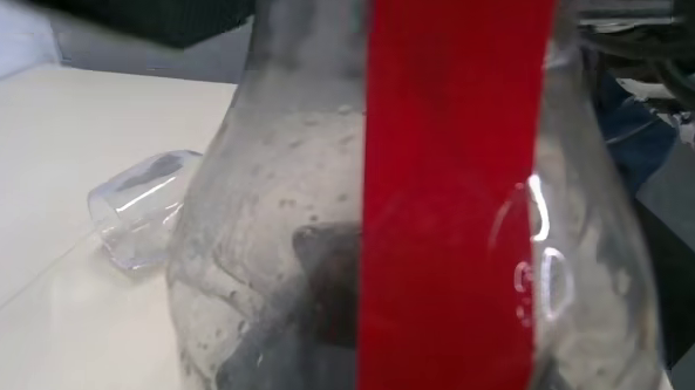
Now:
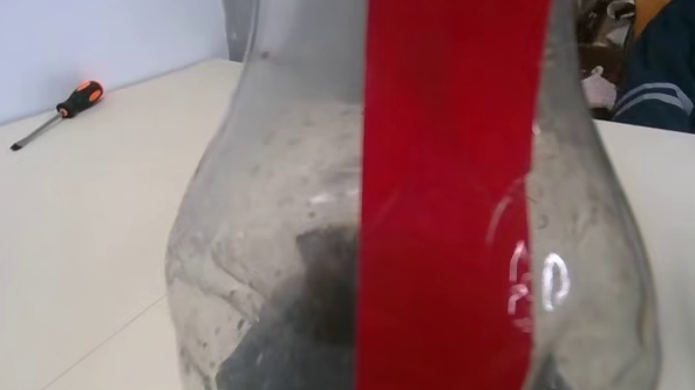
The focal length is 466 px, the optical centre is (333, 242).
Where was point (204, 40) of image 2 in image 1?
[29, 45]
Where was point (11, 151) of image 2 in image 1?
out of view
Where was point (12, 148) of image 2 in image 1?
out of view
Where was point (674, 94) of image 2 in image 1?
hidden
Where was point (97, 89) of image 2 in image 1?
out of view
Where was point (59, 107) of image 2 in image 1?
out of view
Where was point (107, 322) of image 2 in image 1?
out of view
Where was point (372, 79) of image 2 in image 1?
on the gripper
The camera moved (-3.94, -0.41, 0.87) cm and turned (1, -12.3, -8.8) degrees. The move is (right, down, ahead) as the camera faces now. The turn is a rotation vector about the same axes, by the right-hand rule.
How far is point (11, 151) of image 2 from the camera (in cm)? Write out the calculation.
In image 1: out of view, so can't triangulate
Estimated depth ≈ 49.3 cm
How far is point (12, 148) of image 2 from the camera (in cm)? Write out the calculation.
In image 1: out of view, so can't triangulate
Estimated depth ≈ 49.7 cm
